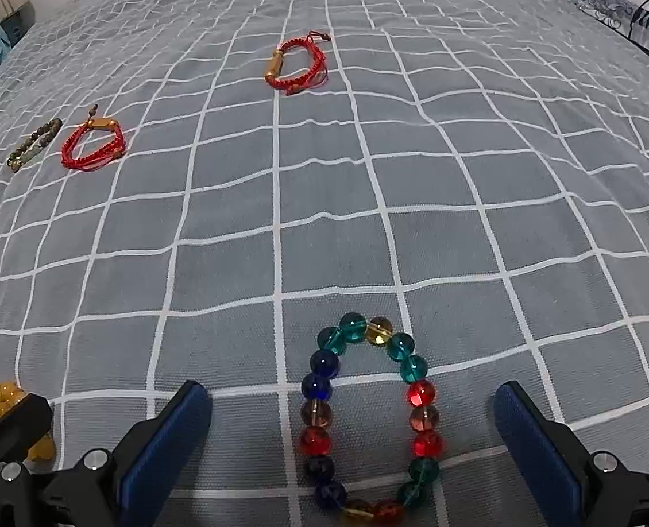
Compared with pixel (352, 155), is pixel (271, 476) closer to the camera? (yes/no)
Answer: yes
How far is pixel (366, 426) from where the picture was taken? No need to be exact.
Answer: From where the picture was taken, pixel (366, 426) is about 105 millimetres away.
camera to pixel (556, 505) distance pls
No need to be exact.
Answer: In this image, the depth of pixel (556, 505) is roughly 54 millimetres.
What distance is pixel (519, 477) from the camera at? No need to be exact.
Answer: From the lens, pixel (519, 477) is about 87 millimetres away.
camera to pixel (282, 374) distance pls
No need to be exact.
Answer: In camera coordinates, pixel (282, 374) has a depth of 116 millimetres.
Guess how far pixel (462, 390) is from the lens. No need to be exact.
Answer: The range from the camera to pixel (462, 390) is 111 millimetres.
